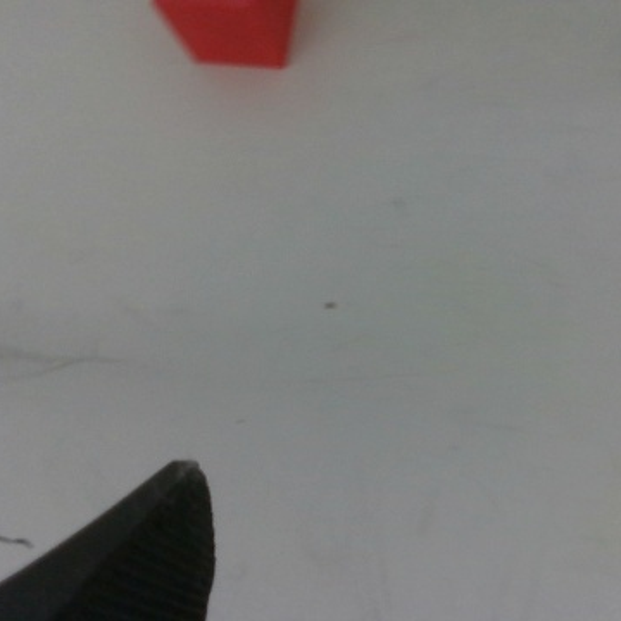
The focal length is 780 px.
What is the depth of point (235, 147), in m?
0.40
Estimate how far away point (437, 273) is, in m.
0.36
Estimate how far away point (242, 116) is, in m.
0.40
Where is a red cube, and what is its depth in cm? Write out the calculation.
Position in the image: (233, 31)
Endpoints: (178, 33), (290, 33)
Apparent size = 290 - 178 = 112 px
Physical size ≈ 5.6 cm
Distance from the camera = focal length × physical size / apparent size = 780 × 5.6 / 112 = 39.0 cm
